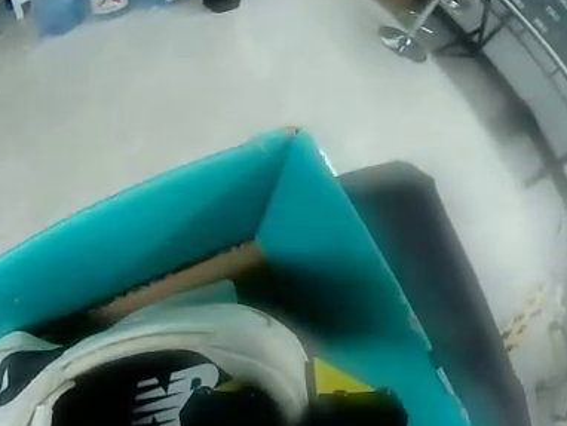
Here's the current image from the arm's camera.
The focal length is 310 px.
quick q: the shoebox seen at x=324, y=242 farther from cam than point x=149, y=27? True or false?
False
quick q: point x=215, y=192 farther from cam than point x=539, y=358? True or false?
False
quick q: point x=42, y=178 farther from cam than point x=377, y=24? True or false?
False
